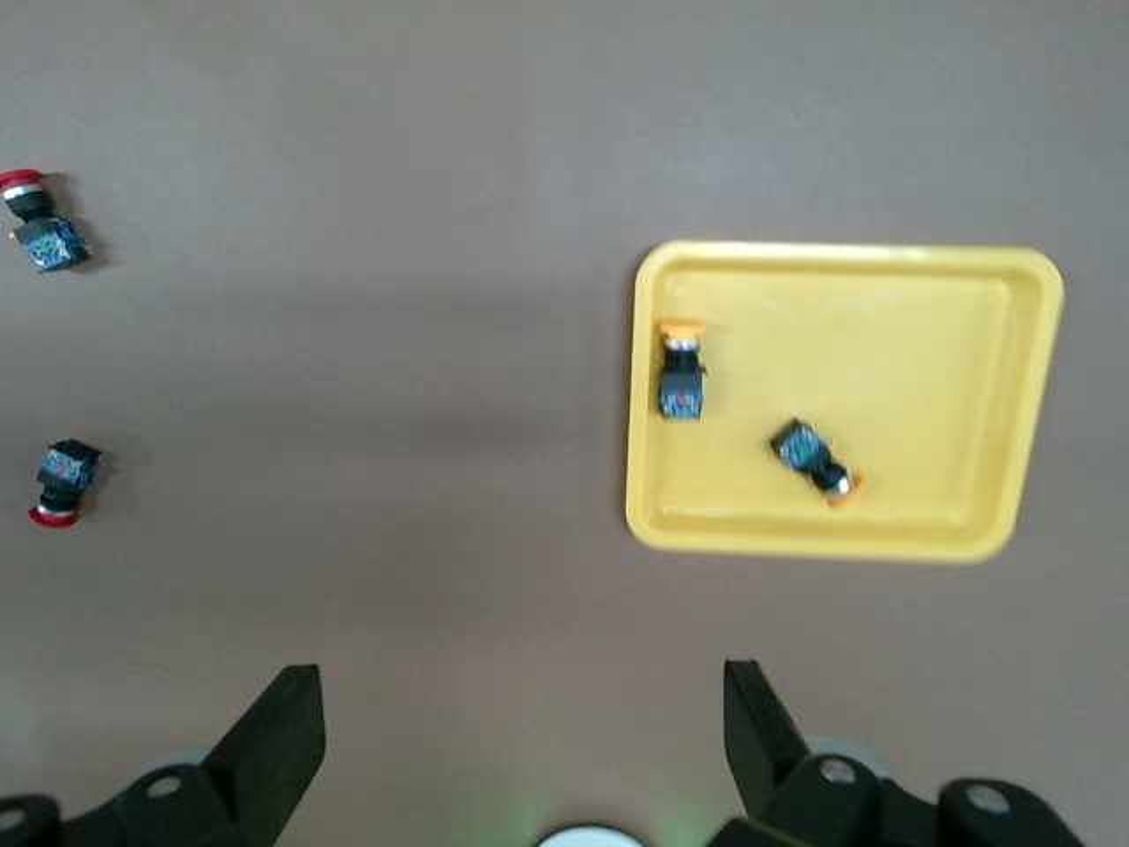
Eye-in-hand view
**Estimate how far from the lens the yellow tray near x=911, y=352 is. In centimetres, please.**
about 57.4 cm

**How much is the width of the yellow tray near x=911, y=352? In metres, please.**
about 0.338 m

